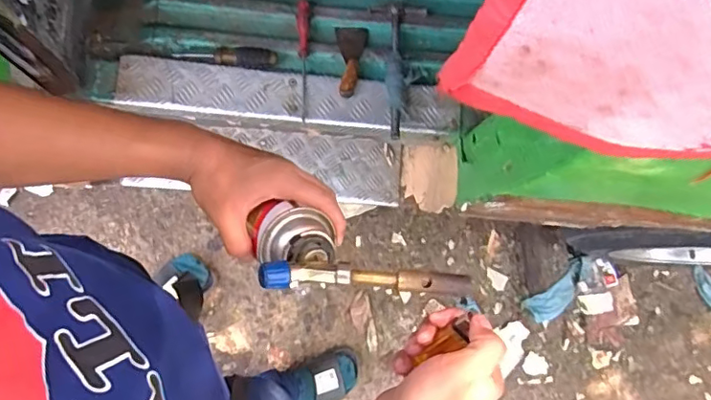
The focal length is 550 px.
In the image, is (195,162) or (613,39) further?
(195,162)

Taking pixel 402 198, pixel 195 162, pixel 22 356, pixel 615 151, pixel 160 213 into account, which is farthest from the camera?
pixel 160 213

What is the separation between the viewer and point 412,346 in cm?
44.4

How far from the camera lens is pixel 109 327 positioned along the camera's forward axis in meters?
0.330

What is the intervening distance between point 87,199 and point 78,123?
979 millimetres

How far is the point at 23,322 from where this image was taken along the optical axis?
263mm

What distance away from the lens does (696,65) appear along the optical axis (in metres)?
0.403

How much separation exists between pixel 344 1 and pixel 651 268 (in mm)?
1039

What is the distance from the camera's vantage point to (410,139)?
972mm

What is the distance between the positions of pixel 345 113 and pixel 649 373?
1.038 metres

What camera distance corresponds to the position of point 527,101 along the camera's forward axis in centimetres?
51.9

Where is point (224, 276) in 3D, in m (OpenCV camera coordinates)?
(-0.318, 0.183, 1.321)

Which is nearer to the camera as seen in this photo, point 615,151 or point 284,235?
point 284,235

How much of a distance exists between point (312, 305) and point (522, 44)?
1005mm

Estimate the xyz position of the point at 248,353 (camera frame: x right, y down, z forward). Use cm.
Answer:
(-25.2, 35.7, 128.8)

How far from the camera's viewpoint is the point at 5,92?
37.6 centimetres

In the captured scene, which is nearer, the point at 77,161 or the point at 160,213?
the point at 77,161

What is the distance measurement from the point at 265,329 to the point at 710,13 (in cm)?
113.5

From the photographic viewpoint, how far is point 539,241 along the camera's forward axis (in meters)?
1.363

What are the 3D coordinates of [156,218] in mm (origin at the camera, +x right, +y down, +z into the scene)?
(-483, 45, 1305)

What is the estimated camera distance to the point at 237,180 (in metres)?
0.440

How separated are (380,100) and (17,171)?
24.42 inches

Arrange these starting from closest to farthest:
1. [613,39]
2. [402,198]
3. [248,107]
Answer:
[613,39], [248,107], [402,198]
